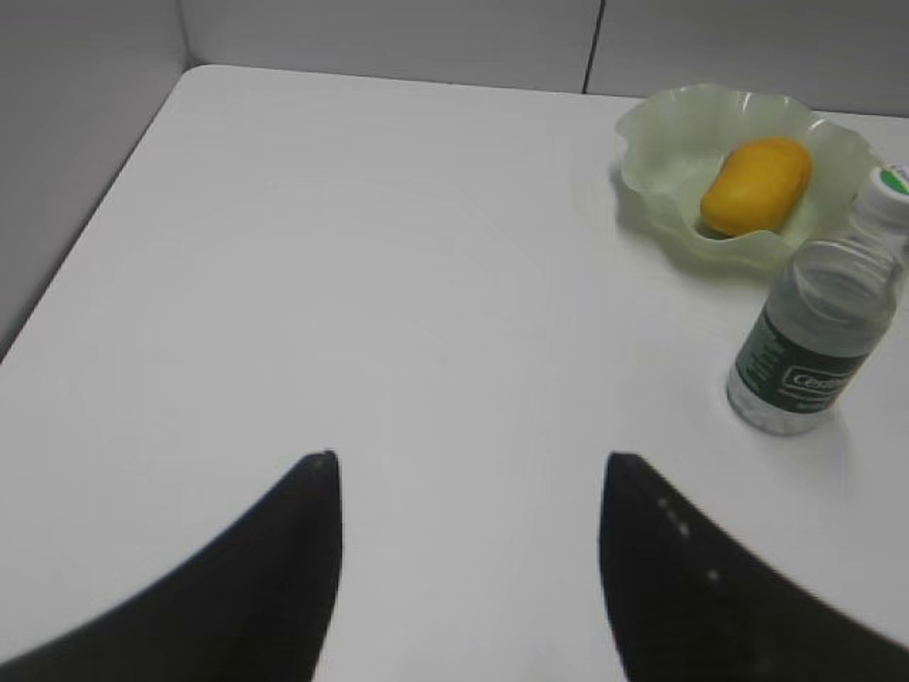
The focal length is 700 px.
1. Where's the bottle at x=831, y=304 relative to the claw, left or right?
right
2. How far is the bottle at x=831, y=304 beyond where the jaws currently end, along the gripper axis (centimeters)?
23.9
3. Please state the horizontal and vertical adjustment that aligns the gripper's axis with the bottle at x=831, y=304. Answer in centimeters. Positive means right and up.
18.8, -4.8
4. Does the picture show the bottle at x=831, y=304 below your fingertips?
no
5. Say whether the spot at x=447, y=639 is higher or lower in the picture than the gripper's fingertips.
lower
